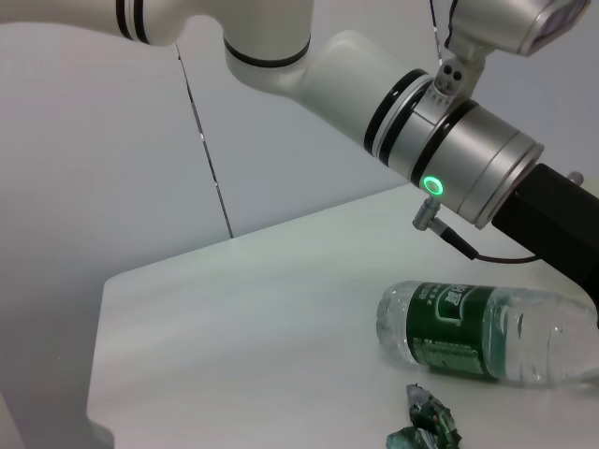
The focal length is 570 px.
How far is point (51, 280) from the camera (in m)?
0.835
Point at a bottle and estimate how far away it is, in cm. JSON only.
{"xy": [520, 336], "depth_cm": 34.9}
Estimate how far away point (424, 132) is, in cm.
34.1
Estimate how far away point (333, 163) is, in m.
0.911
